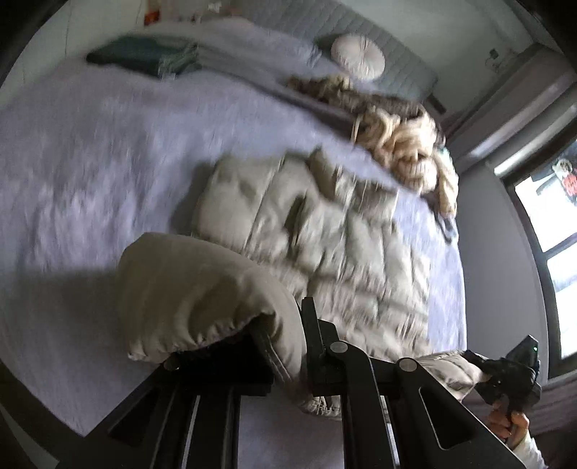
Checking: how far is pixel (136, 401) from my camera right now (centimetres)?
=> 4.5 centimetres
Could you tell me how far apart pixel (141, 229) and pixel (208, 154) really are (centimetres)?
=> 19.5 centimetres
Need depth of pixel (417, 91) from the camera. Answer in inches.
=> 48.6 inches
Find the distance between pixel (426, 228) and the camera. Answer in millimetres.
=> 661 millimetres
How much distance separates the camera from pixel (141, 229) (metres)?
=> 0.271 metres
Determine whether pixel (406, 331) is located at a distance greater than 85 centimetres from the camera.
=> no
